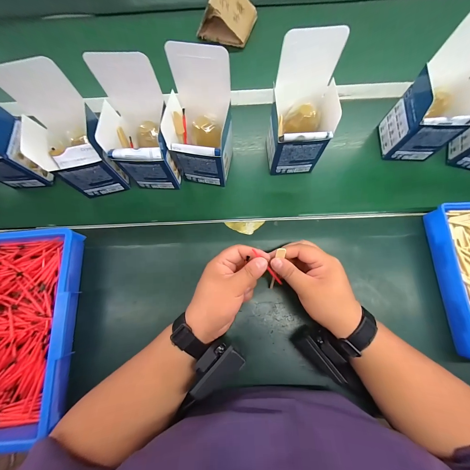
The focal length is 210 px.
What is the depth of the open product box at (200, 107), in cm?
32.9
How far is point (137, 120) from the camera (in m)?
0.288
